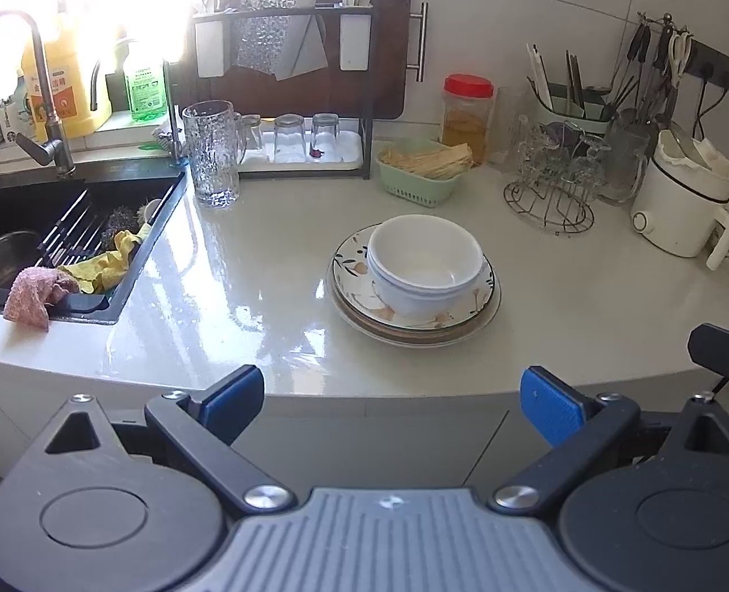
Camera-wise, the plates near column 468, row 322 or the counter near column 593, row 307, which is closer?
the plates

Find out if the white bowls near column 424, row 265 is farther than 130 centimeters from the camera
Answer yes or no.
no

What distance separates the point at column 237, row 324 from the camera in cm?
47.4 centimeters

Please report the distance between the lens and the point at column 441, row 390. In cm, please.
42.3 centimeters

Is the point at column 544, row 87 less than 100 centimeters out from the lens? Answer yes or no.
yes

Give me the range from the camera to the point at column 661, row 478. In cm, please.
5.6 centimeters

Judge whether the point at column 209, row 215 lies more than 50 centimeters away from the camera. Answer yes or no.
yes

